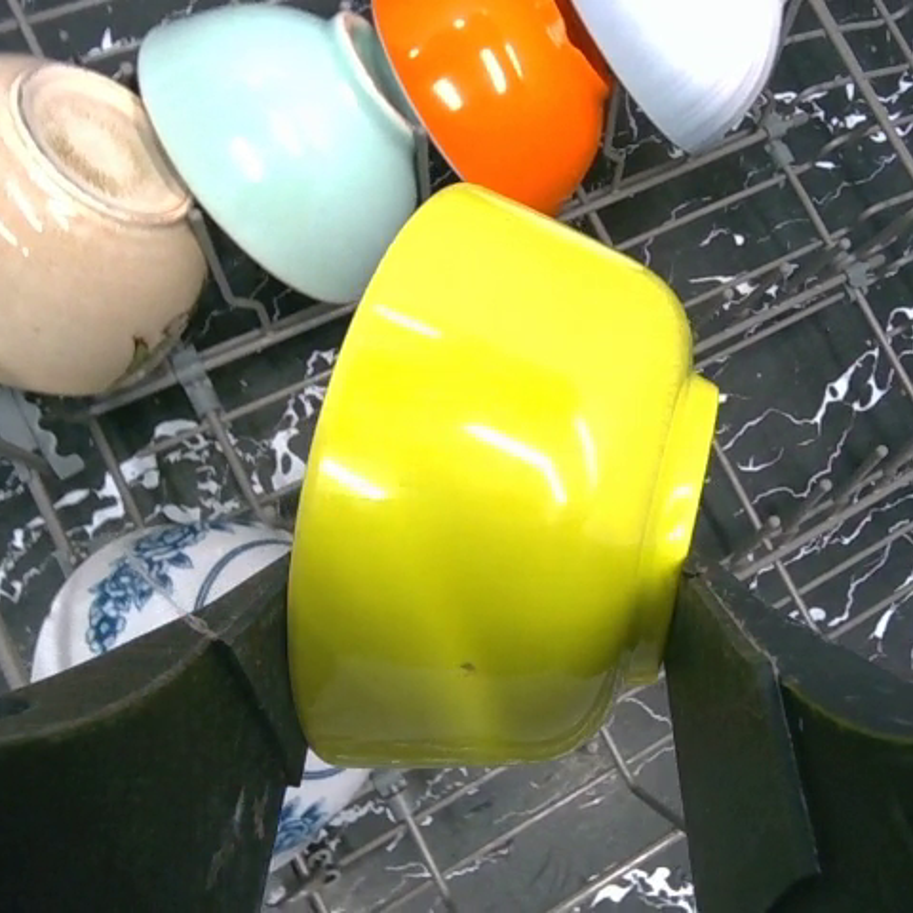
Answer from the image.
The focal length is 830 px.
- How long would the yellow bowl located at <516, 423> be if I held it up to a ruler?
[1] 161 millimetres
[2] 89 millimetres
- [2]
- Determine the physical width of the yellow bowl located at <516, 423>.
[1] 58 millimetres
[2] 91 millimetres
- [1]
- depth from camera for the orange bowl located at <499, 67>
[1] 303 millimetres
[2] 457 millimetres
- [1]
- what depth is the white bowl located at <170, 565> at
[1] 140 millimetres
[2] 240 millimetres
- [2]
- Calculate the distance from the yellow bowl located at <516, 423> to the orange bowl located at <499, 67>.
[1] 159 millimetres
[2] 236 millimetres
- [2]
